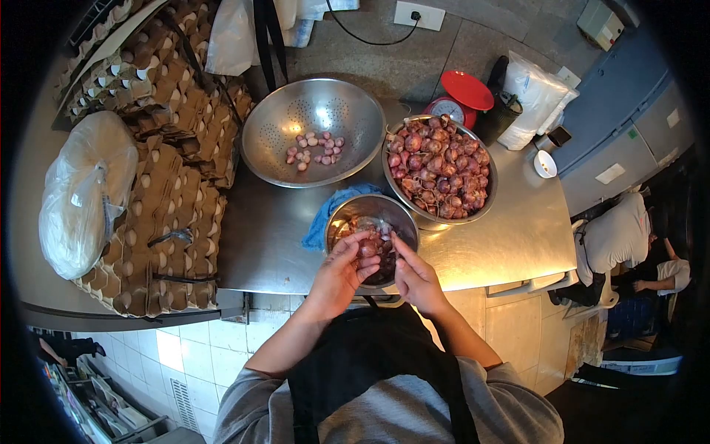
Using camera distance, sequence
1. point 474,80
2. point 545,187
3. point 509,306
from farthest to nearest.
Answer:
point 509,306 > point 545,187 > point 474,80

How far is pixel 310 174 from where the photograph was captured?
1.941ft

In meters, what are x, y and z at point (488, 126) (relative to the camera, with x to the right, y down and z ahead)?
(0.407, -0.317, 0.576)

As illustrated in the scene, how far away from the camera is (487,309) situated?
1304mm

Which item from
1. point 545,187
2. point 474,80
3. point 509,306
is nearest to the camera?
point 474,80

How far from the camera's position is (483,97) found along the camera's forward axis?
495mm

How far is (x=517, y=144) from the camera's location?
0.61 metres

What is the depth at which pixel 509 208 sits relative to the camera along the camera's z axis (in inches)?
23.40

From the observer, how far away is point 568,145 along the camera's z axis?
548mm

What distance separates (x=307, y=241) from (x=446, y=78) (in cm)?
56.7

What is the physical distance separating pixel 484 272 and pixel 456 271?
0.09m

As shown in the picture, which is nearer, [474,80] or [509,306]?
[474,80]

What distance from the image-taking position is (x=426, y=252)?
0.55m

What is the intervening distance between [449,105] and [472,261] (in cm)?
45.9

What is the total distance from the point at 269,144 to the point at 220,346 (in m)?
1.45

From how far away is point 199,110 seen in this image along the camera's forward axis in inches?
12.61

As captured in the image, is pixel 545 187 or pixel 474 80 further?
pixel 545 187

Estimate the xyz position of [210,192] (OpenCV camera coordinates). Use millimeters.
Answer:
(-363, -86, 465)

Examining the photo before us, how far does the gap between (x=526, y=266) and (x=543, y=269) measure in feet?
0.31

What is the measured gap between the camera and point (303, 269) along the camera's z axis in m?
0.51

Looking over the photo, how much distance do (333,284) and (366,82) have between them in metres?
0.61

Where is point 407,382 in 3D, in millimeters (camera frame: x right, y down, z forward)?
(56, 179, 213)
